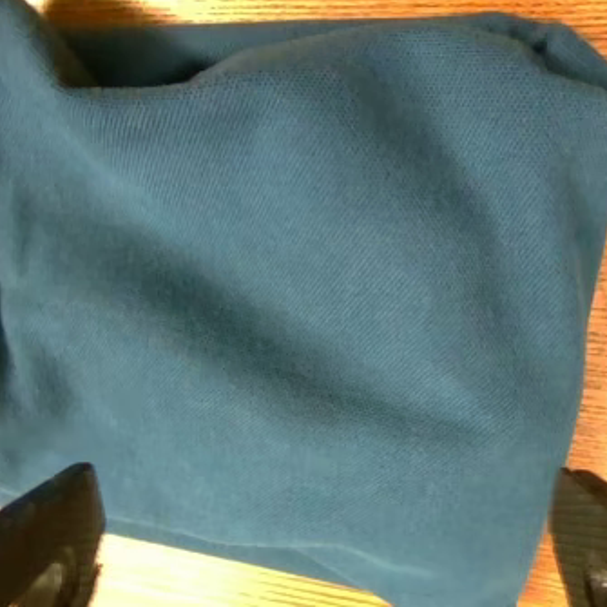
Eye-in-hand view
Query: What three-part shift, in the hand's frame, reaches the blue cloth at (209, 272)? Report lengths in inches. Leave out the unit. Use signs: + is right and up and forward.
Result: [-1.5, 0.0, 3.4]
